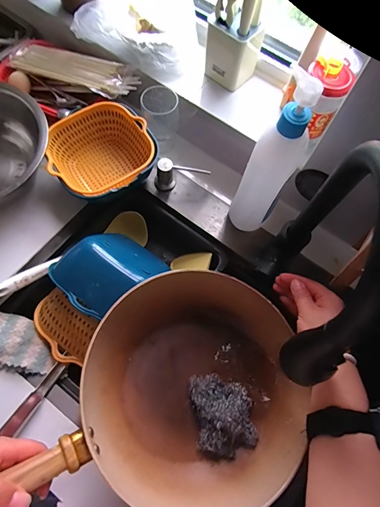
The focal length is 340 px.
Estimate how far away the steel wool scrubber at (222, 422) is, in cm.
44.8
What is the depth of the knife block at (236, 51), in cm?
60.6
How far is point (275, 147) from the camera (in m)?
0.473
